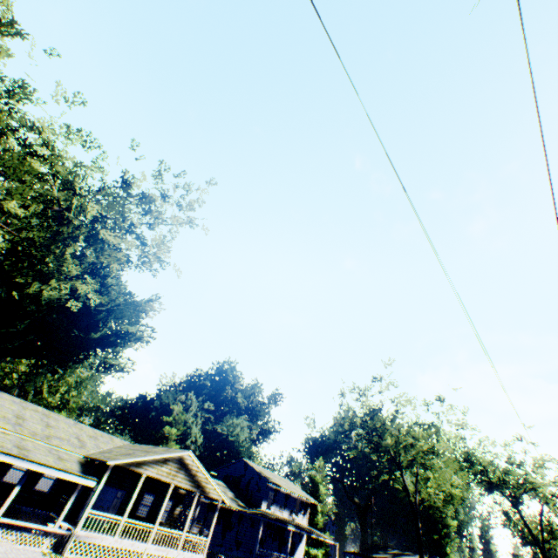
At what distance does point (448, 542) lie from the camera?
212ft

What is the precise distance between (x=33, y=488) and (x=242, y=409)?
46627 mm

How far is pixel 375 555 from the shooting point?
54594 mm

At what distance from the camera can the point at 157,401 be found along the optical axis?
49406 mm

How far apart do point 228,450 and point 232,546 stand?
88.8 ft

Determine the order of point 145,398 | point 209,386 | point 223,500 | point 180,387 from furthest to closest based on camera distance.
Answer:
point 180,387 > point 209,386 > point 145,398 > point 223,500

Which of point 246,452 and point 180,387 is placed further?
point 180,387

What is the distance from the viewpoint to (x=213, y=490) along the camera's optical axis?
2303 centimetres

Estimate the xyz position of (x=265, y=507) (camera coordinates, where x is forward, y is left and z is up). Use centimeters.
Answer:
(3512, 170, -2881)

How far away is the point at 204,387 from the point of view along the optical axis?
62.0 metres

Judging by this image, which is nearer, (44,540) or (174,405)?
(44,540)

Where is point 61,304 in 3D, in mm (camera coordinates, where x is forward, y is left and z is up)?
(43281, 33746, -3990)

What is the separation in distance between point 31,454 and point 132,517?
36.6 feet

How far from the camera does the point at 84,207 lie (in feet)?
47.8

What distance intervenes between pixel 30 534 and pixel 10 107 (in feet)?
76.1

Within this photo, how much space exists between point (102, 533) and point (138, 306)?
35.6 m

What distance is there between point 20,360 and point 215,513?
6465 cm

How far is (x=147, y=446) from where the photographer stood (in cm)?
2466

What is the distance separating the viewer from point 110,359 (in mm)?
47281

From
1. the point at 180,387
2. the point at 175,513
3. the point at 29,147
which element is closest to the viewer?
the point at 29,147

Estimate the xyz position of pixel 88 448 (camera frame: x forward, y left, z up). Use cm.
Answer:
(2169, 1481, -1318)

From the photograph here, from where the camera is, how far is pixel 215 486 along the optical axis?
2275cm

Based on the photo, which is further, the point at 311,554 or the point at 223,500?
the point at 311,554
